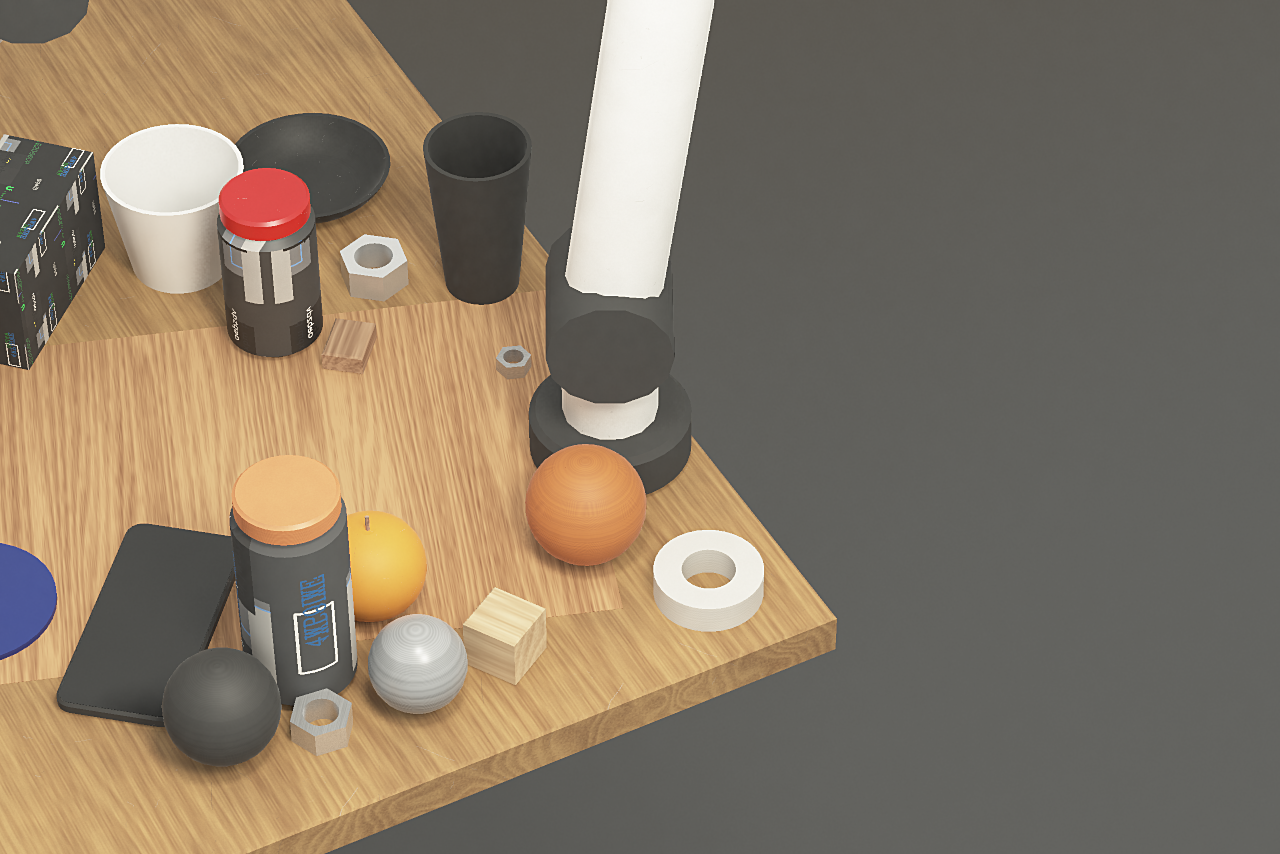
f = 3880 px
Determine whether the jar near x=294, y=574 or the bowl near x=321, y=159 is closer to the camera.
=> Should be the jar.
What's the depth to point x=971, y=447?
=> 11.4 feet or so.
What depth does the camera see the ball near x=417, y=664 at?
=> About 7.1 feet.
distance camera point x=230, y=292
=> The depth is 7.9 feet.
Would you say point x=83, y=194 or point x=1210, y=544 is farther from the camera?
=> Point x=1210, y=544 is farther.
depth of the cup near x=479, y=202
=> Close to 7.9 feet.
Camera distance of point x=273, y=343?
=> Looks like 7.9 feet.
